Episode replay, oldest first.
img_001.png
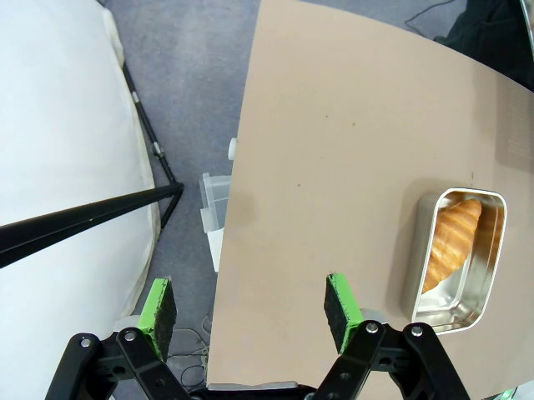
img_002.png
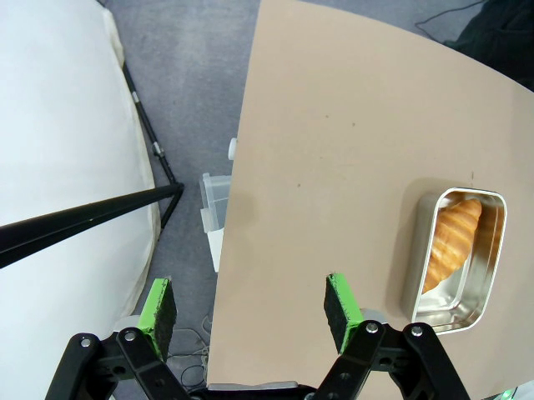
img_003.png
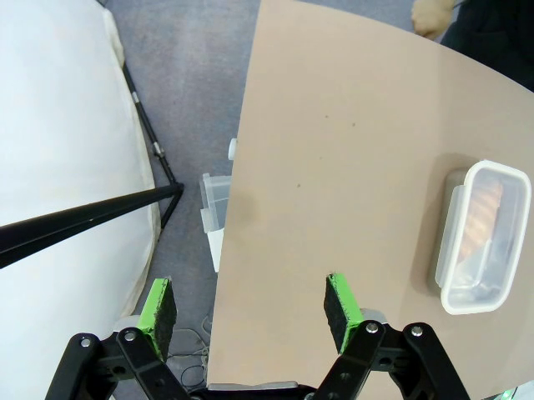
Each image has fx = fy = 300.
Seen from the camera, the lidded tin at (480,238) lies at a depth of 36.1 cm.
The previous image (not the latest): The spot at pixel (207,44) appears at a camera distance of 114.7 cm.
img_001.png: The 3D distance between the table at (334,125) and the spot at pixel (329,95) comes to 3.5 cm.
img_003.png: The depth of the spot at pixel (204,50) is 115.0 cm.
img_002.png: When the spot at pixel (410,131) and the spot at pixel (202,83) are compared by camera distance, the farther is the spot at pixel (202,83).
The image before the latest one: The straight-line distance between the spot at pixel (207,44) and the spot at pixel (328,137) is 106.3 cm.
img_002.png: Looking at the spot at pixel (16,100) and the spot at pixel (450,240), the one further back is the spot at pixel (16,100).
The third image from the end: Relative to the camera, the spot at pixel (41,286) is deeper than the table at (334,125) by 16.2 cm.
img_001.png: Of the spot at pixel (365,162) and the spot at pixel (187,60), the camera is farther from the spot at pixel (187,60).
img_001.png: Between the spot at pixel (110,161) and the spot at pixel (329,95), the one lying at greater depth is the spot at pixel (110,161).
